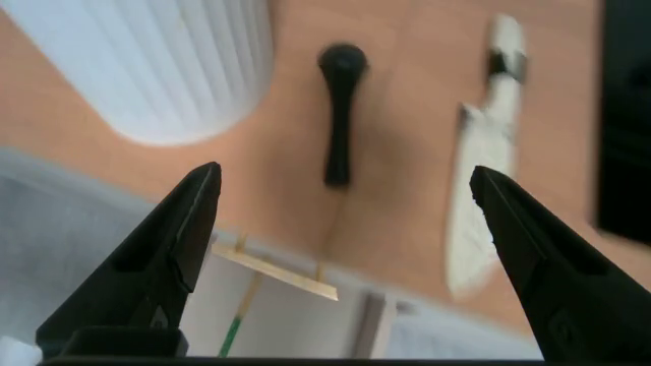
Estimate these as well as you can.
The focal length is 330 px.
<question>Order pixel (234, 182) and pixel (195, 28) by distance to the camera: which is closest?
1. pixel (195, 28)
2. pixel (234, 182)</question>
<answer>1.</answer>
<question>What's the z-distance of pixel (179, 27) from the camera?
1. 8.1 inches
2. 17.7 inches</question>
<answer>1.</answer>
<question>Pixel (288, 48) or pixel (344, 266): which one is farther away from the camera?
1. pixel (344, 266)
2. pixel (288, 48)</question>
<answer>2.</answer>
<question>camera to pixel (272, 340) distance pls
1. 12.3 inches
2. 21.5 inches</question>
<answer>2.</answer>
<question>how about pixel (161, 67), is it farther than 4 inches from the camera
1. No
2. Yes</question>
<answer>2.</answer>
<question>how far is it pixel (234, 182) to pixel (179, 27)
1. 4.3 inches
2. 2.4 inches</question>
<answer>1.</answer>
